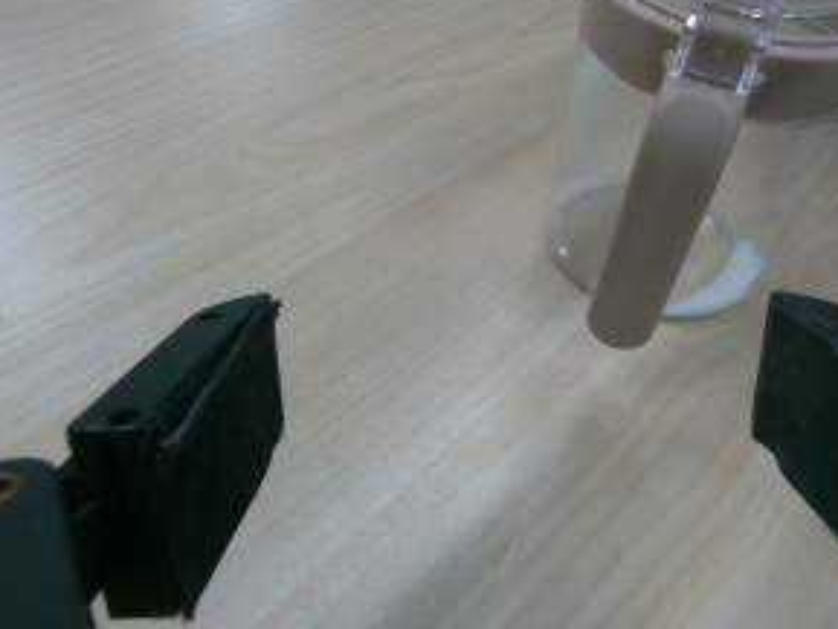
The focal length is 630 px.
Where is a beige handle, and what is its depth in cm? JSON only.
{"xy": [697, 111], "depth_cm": 12.7}
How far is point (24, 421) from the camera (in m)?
0.162
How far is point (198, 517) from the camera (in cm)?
6.9
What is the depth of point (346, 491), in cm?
15.7
